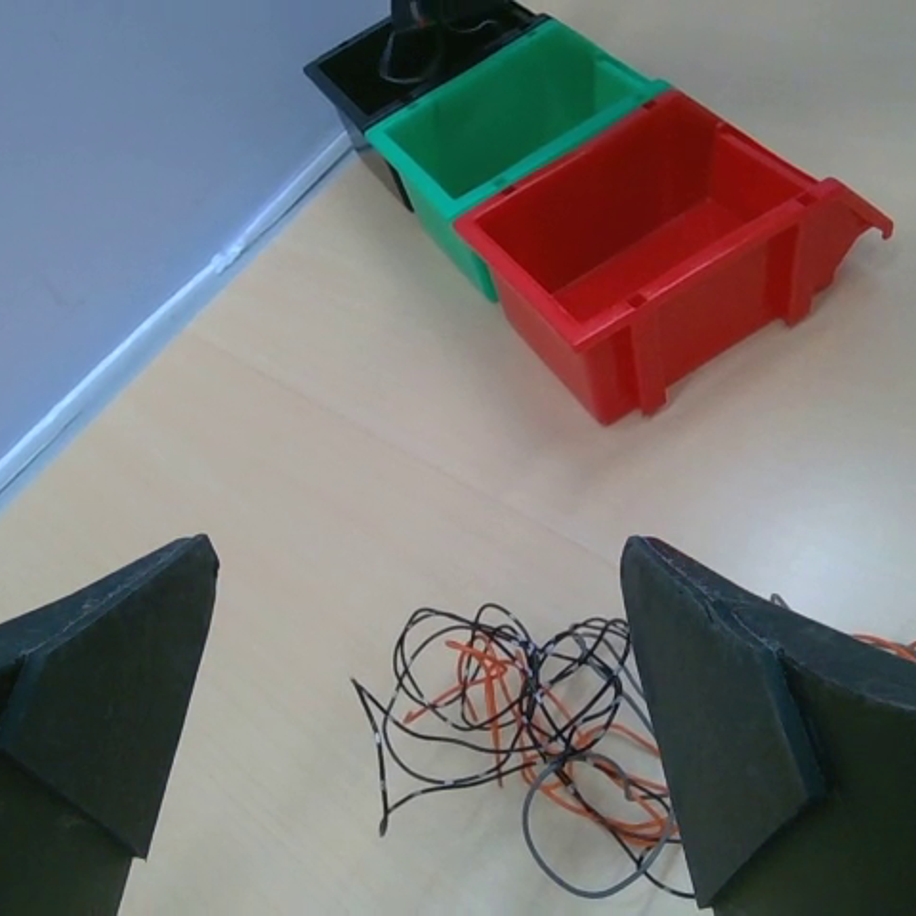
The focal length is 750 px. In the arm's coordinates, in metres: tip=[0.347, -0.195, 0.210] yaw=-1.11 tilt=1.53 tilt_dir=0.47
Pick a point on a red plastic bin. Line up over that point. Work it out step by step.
Red plastic bin: pixel (655, 247)
Going straight down, the gripper lands at: (571, 759)
Offset right in the picture ≈ 0.077 m
Offset up in the picture ≈ 0.294 m
Picture right, in the arm's axes = (cos(yaw), sin(yaw)) = (cos(-1.11), sin(-1.11)) = (0.445, -0.896)
Picture up, in the arm's axes = (-sin(yaw), cos(yaw)) = (0.896, 0.445)
Move = offset right × picture right + offset up × picture up = 0.077 × (0.445, -0.896) + 0.294 × (0.896, 0.445) = (0.298, 0.062) m
Target = tip + move = (0.347, -0.195) + (0.298, 0.062) = (0.645, -0.133) m
Distance to move = √(0.298² + 0.062²) = 0.304 m
Already lined up (within 0.02 m)? 0.304 ≥ 0.02, so no
